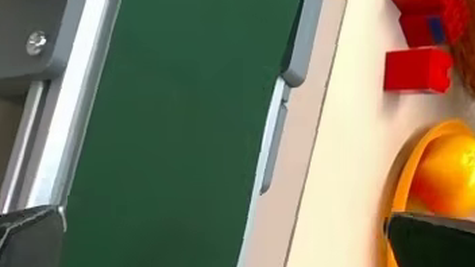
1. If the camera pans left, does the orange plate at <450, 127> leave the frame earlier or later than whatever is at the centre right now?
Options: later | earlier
earlier
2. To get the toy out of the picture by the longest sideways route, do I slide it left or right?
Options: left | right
left
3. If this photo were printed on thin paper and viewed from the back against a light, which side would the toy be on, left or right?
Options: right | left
left
